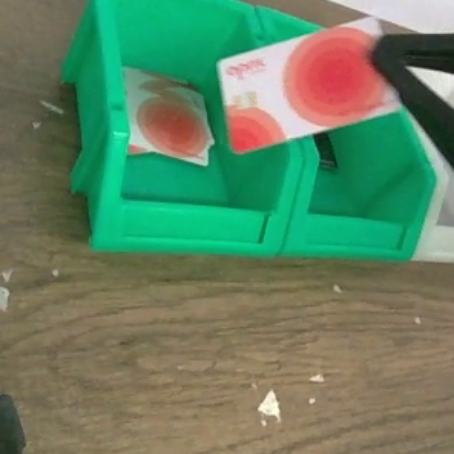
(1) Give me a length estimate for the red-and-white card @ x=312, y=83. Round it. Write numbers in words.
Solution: Eight centimetres
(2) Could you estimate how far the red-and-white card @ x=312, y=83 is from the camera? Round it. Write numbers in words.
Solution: Thirty centimetres
